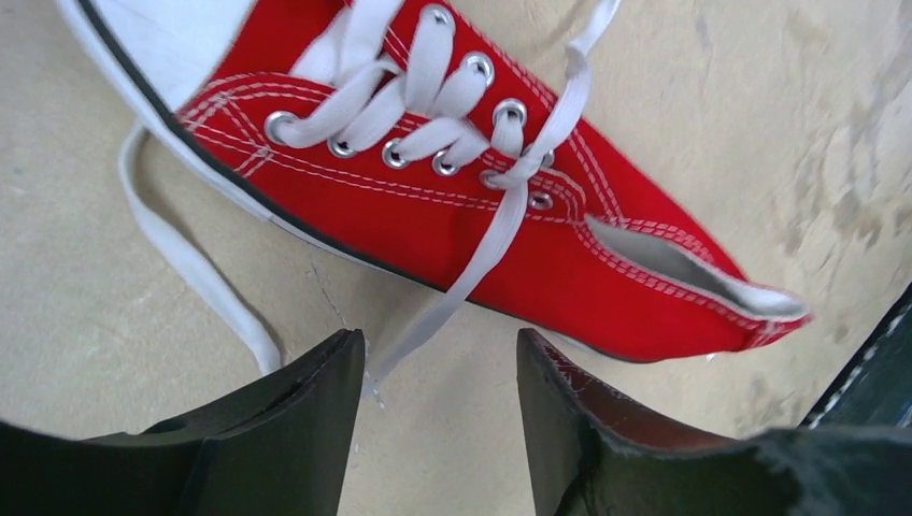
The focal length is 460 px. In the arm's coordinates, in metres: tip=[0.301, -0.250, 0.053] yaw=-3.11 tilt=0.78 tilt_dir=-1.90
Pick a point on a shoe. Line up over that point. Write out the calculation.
Shoe: pixel (350, 112)
Going straight down, the gripper lands at: (411, 314)
Offset right in the image ≈ -0.027 m
Offset up in the image ≈ 0.067 m
Image right, in the arm's axes = (cos(yaw), sin(yaw)) = (cos(-3.11), sin(-3.11)) = (-1.000, -0.032)
Image up, in the arm's axes = (-sin(yaw), cos(yaw)) = (0.032, -1.000)
Move = offset right * image right + offset up * image up = -0.027 * (-1.000, -0.032) + 0.067 * (0.032, -1.000) = (0.029, -0.066) m
New position = tip + move = (0.301, -0.250) + (0.029, -0.066) = (0.330, -0.316) m
Distance to move = sqrt(0.029^2 + (-0.066)^2) = 0.072 m
Lined up already (within 0.02 m)? 0.072 >= 0.02, so no
